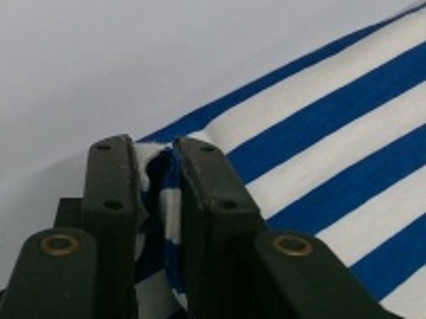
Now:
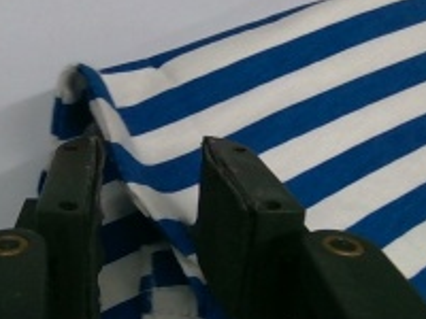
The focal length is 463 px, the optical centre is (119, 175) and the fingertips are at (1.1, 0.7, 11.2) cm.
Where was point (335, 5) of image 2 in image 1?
[410, 24]
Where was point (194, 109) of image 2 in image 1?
[248, 178]
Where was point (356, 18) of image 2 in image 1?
out of view
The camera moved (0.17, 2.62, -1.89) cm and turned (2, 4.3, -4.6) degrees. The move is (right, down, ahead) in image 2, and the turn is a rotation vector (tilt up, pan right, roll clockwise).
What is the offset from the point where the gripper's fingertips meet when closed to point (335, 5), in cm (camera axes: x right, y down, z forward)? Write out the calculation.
Match in image 1: (410, 24)
Lens distortion: small
Corrected for the turn = (410, 24) rotated by (-2, -4.3, 4.6) degrees = (371, 69)
Shift in y = 69 - 5 = 64 px
Pixels from centre = 69 - 175 = -106 px
Depth = (focal length * move down - pixels from centre * move ahead) / shift = (463 * 2.62 - (-106) * (-1.89)) / 64 = (1213.06 - 200.34) / 64 = 1012.72 / 64 = 15.8 cm
Right of the camera ~ 7.5 cm
Down from the camera ~ -5.9 cm
Offset = (right, down, depth) - fingertips = (7.5, -5.9, 15.8) - (1.1, 0.7, 11.2) = (6.4, -6.6, 4.6) cm
Between the fingers? no
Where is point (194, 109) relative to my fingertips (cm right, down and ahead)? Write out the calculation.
Match in image 1: (248, 178)
Lens distortion: small
Corrected for the turn = (248, 178) rotated by (-2, -4.3, 4.6) degrees = (210, 203)
Shift in y = 203 - 109 = 94 px
Pixels from centre = 203 - 175 = 28 px
Depth = (focal length * move down - pixels from centre * move ahead) / shift = (463 * 2.62 - 28 * (-1.89)) / 94 = (1213.06 - (-52.92)) / 94 = 1265.98 / 94 = 13.5 cm
Right of the camera = (x - centre x) * depth / focal length = (194 - 119) * 13.5 / 463 = 2.2 cm
Down from the camera = (y - centre y) * depth / focal length = (109 - 175) * 13.5 / 463 = -1.9 cm
Offset = (right, down, depth) - fingertips = (2.2, -1.9, 13.5) - (1.1, 0.7, 11.2) = (1.1, -2.6, 2.3) cm
Between the fingers? no
